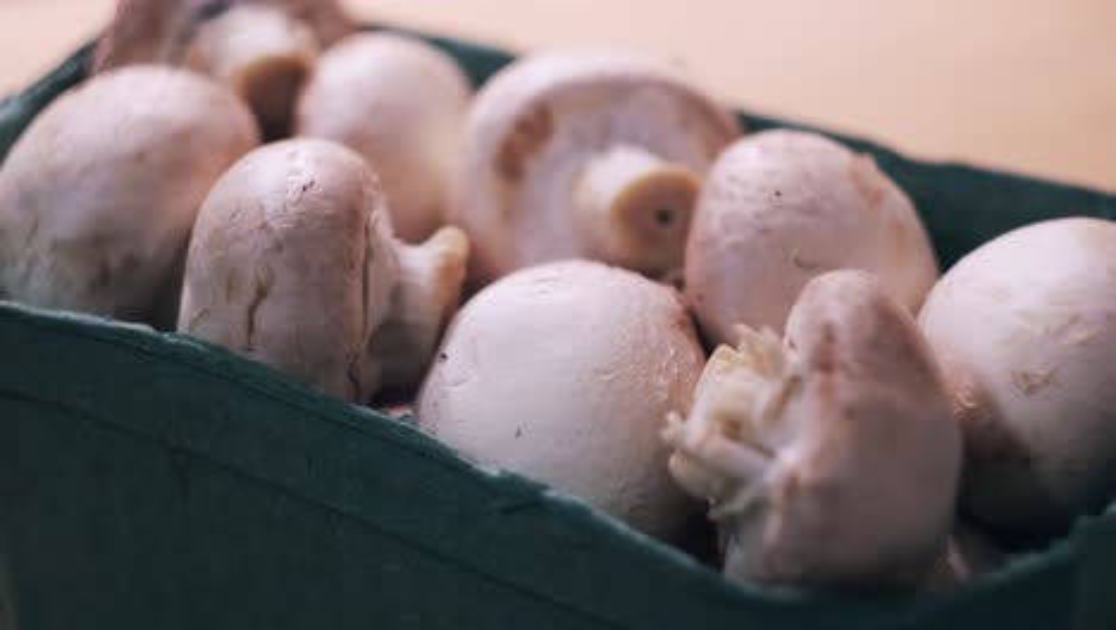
how wide the mushroom @ (826, 445) is? [inches] Answer in a sentence. It's about 1.7 in across.
